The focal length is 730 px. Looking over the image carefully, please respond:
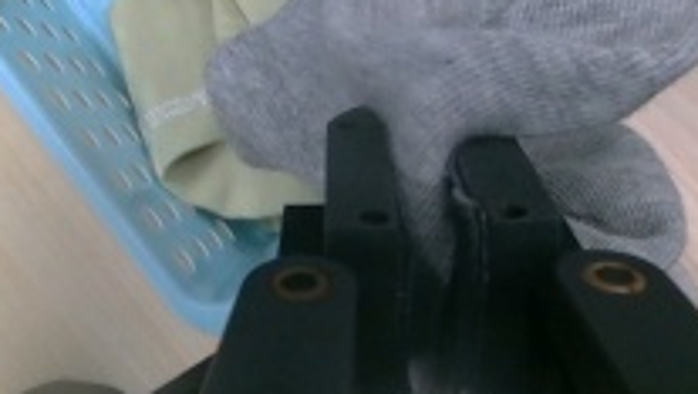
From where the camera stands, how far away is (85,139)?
0.211 metres

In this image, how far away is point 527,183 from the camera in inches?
3.45

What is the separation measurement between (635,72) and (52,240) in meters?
0.249

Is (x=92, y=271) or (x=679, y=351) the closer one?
(x=679, y=351)

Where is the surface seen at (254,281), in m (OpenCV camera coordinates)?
(-0.009, 0.008, 0.074)

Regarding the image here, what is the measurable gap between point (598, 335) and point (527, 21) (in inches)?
2.16

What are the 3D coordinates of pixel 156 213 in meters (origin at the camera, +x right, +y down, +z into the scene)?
(-0.057, 0.005, 0.220)

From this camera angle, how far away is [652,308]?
0.068 meters

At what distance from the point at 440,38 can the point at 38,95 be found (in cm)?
14.3

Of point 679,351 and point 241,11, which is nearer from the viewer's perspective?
point 679,351

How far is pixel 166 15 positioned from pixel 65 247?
0.328 ft

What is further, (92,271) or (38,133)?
(92,271)

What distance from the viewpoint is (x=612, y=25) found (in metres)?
0.100

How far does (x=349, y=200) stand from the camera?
0.086 meters

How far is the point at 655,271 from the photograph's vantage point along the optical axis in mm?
74

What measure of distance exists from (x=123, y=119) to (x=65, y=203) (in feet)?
0.195

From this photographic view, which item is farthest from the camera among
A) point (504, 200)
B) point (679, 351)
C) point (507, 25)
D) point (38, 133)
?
point (38, 133)

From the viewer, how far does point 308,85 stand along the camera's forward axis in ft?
0.442

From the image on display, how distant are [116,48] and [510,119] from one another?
0.212m

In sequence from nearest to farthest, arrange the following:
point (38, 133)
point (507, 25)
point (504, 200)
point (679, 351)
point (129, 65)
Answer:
point (679, 351)
point (504, 200)
point (507, 25)
point (38, 133)
point (129, 65)

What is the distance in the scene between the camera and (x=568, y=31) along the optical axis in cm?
10.2

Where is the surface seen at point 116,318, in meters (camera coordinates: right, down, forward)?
(-0.091, 0.047, 0.291)

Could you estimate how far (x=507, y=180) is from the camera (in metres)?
0.089
